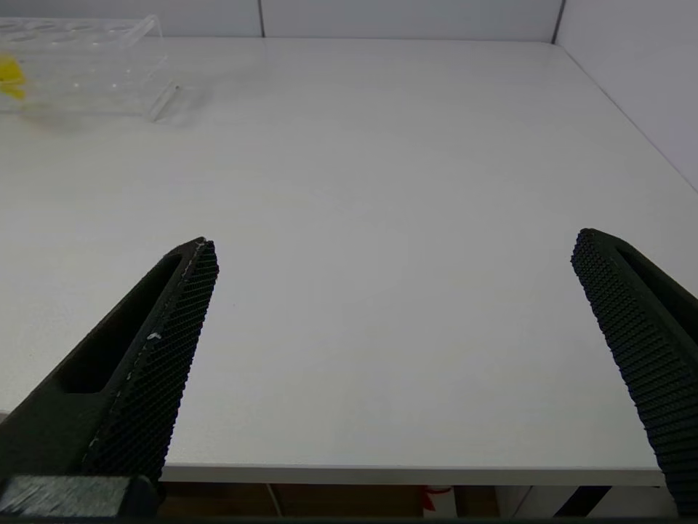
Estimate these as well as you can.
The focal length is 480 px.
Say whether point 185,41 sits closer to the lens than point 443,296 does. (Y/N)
N
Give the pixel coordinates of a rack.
86,73
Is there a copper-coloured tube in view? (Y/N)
N
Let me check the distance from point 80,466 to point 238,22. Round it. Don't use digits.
twenty-nine inches
